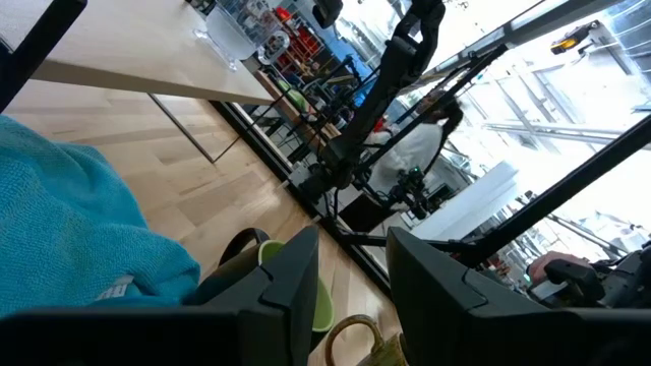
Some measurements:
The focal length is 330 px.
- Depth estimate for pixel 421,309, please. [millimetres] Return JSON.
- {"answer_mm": 77}
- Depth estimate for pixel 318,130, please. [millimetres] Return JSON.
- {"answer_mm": 1803}
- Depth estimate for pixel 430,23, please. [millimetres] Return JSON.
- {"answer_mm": 499}
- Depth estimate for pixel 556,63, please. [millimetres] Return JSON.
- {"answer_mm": 3271}
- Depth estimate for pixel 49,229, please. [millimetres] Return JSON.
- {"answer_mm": 206}
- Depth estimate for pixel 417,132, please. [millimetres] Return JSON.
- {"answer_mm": 675}
